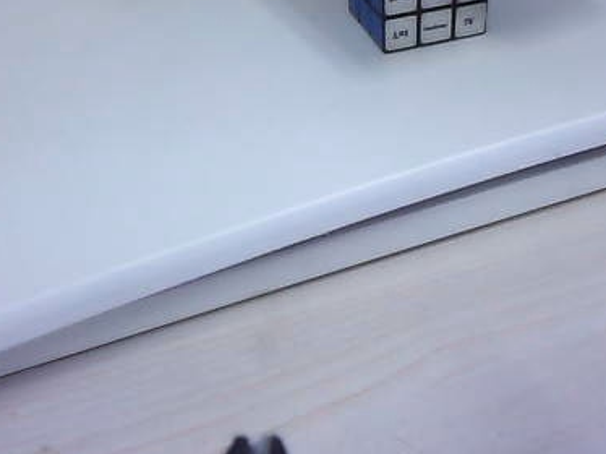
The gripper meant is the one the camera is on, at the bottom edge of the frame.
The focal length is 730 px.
**Fingertips: closer than 7.8 in to the cube at [410, 0]?**
no

